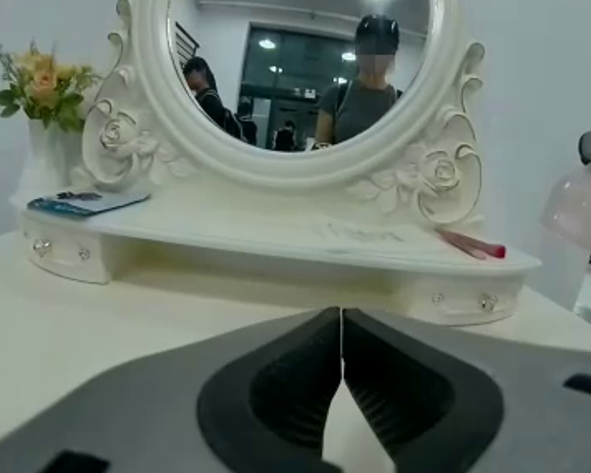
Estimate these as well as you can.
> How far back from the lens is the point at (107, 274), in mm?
293mm
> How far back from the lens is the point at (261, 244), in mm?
261mm
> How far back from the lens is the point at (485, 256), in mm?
259mm
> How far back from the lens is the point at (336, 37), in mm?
309mm
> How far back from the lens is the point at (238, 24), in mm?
310mm
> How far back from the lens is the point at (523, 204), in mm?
366mm
